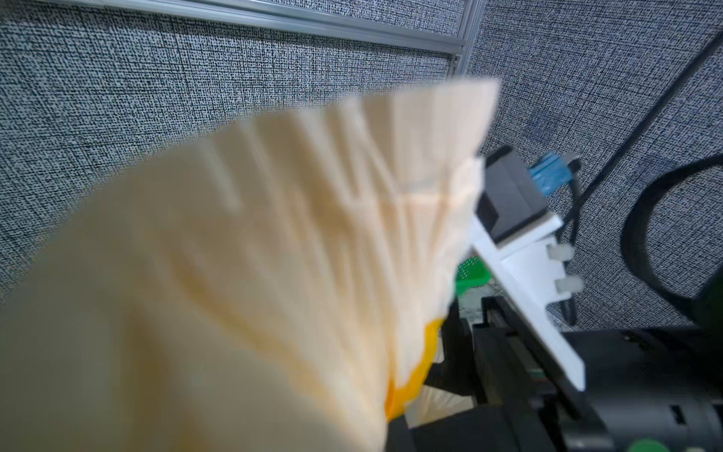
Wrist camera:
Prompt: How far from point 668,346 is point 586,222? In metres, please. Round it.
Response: 0.61 m

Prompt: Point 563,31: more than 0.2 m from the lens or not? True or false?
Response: True

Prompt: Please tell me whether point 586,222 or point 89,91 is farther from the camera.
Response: Point 586,222

